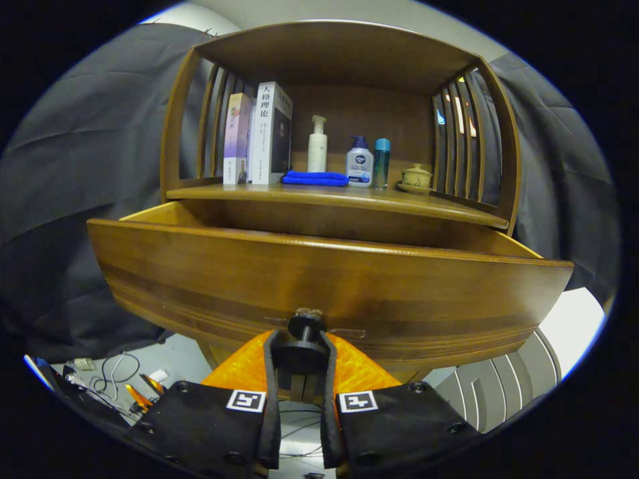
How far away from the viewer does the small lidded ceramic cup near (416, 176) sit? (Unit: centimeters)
~45.9 cm
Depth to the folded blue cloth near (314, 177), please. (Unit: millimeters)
~430 mm
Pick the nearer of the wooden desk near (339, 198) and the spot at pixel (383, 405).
The spot at pixel (383, 405)
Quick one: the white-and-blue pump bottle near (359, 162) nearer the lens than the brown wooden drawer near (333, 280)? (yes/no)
No
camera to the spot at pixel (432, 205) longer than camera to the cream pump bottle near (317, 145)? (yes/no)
No
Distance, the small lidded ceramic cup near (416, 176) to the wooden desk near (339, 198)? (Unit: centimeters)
~30.4 cm
